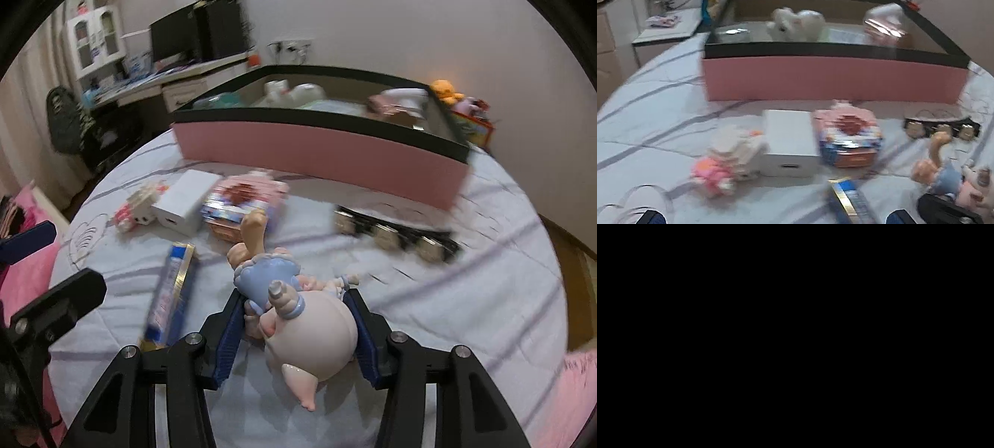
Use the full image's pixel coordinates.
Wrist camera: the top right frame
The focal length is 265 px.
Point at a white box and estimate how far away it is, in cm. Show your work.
Location: (789, 141)
Opposite edges: (766, 142), (817, 145)
Size in pixels = √((817 − 766)² + (145 − 142)²) = 51 px
Physical size ≈ 3.5 cm
Depth = focal length × physical size / size in pixels = 265 × 3.5 / 51 = 18.2 cm
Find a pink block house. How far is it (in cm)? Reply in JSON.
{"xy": [847, 135], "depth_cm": 18.4}
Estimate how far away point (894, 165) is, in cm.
18.7
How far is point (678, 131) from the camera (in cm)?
21.2
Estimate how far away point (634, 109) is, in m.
0.232
